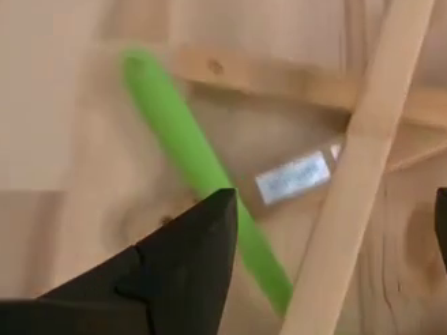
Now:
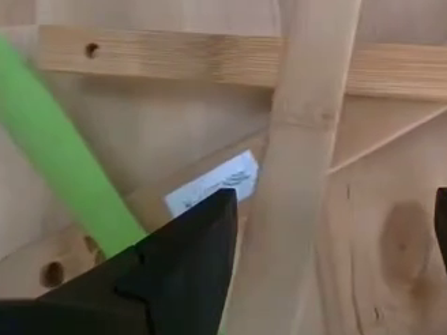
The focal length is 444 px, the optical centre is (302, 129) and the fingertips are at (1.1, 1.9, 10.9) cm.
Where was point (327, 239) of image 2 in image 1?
[367, 226]
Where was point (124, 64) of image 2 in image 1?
[239, 81]
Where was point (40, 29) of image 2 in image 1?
[179, 46]
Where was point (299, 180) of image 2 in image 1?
[363, 175]
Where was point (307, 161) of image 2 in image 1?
[370, 162]
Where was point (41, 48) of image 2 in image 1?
[176, 62]
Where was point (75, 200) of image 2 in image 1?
[190, 173]
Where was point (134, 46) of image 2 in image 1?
[247, 68]
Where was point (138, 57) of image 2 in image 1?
[249, 77]
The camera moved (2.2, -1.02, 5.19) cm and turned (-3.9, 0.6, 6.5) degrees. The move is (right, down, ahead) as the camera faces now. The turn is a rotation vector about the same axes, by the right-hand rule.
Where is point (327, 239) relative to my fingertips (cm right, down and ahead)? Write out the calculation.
In image 1: (367, 226)
Lens distortion: small
With the camera's turn undone = (367, 226) rotated by (3.9, -0.6, -6.5) degrees = (370, 187)
Shift in y = 187 − 239 = -52 px
Pixels from centre = 187 − 129 = 58 px
Depth = (focal length × move down − pixels from centre × move ahead) / shift = (444 × (-1.02) − 58 × 5.19) / (-52) = (-452.88 − 301.02) / (-52) = -753.9 / (-52) = 14.5 cm
Right of the camera = (x − centre x) × depth / focal length = (327 − 302) × 14.5 / 444 = 0.8 cm
Down from the camera = (y − centre y) × depth / focal length = (239 − 129) × 14.5 / 444 = 3.6 cm
From the fingertips = (right, down, depth) − fingertips = (0.8, 3.6, 14.5) − (1.1, 1.9, 10.9) = (-0.3, 1.7, 3.6) cm
Would the fingertips close on that exact spot? no
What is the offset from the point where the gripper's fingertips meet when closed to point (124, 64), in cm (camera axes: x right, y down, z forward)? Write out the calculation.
In image 1: (239, 81)
Lens distortion: small
With the camera's turn undone = (239, 81) rotated by (3.9, -0.6, -6.5) degrees = (227, 58)
Shift in x = 227 − 124 = 103 px
Pixels from centre = 227 − 302 = -75 px
Depth = (focal length × move right − pixels from centre × move ahead) / shift = (444 × 2.2 − (-75) × 5.19) / 103 = (976.8 − (-389.25)) / 103 = 1366.05 / 103 = 13.3 cm
Right of the camera = (x − centre x) × depth / focal length = (124 − 302) × 13.3 / 444 = -5.3 cm
Down from the camera = (y − centre y) × depth / focal length = (64 − 129) × 13.3 / 444 = -1.9 cm
From the fingertips = (right, down, depth) − fingertips = (-5.3, -1.9, 13.3) − (1.1, 1.9, 10.9) = (-6.4, -3.8, 2.4) cm
Would the fingertips close on that exact spot? no
